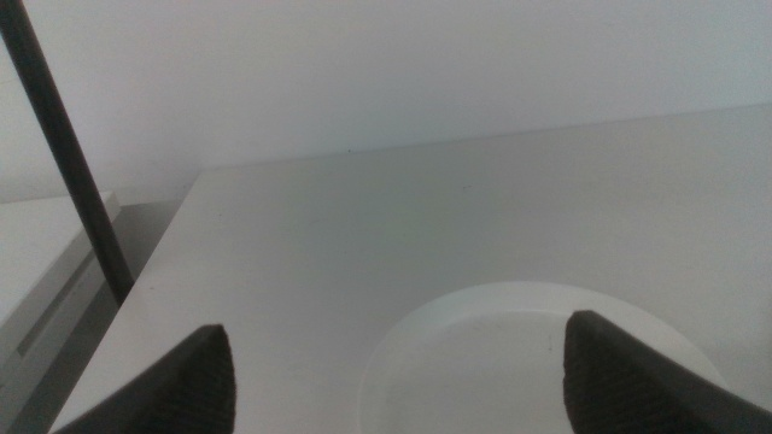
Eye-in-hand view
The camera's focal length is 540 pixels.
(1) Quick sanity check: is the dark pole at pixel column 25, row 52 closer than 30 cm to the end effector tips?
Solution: No
